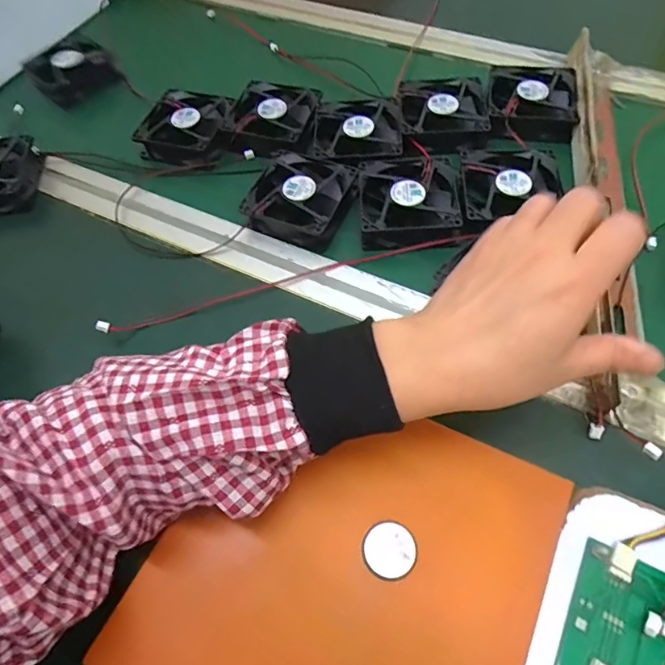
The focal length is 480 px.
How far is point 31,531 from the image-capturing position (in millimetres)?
216

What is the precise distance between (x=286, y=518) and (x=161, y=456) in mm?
86

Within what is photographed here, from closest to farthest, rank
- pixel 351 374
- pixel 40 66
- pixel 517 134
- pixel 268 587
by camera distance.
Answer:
1. pixel 268 587
2. pixel 351 374
3. pixel 517 134
4. pixel 40 66

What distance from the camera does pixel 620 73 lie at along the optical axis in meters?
0.486

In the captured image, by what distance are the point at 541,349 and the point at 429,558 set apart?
0.422 ft

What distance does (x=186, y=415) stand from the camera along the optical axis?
0.231 m

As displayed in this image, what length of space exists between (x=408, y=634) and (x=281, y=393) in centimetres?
14.2

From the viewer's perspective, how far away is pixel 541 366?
0.235 m

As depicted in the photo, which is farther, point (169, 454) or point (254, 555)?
point (254, 555)

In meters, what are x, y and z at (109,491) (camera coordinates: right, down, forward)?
(-0.102, 0.073, 0.221)

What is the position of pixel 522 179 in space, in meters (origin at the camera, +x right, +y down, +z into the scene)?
(0.157, -0.127, 0.400)

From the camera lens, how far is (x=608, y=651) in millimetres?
240

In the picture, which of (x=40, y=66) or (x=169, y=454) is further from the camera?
(x=40, y=66)

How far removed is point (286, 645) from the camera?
24.8 centimetres

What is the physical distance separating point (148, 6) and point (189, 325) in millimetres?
464

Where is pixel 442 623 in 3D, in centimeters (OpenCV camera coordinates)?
(5.7, 15.1, 25.0)

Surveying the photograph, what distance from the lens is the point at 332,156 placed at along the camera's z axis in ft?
1.420

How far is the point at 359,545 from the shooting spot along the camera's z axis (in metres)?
0.268

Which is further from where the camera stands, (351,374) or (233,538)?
(351,374)

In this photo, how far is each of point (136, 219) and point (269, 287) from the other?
18.0 cm

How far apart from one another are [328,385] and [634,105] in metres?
0.415

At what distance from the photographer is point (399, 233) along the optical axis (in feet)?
1.280

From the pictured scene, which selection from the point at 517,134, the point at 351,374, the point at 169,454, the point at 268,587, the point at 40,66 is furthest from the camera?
the point at 40,66
